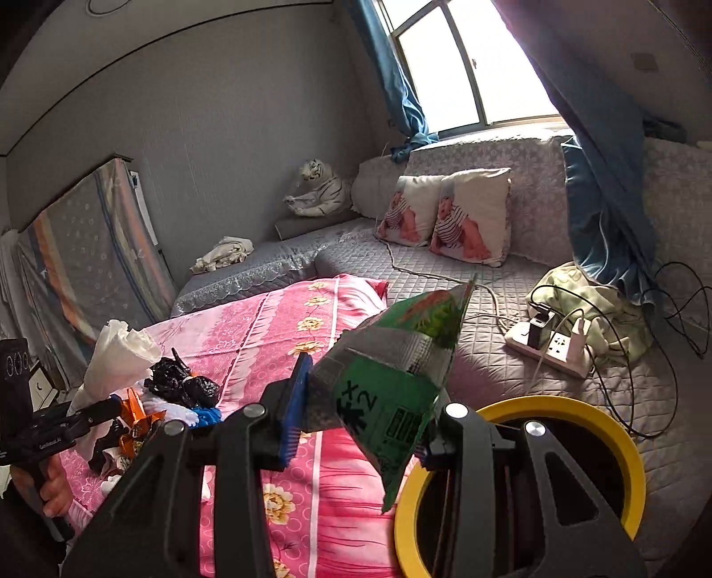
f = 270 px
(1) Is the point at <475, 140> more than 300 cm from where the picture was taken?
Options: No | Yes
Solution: No
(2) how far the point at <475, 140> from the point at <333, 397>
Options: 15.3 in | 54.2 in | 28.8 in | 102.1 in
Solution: 54.2 in
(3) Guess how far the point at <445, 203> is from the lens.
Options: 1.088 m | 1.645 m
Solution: 1.088 m
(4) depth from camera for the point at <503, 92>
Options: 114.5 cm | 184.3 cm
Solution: 114.5 cm
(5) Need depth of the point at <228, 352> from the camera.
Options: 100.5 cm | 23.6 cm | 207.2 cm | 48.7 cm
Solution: 48.7 cm
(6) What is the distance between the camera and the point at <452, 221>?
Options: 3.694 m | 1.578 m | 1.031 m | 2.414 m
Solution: 1.031 m
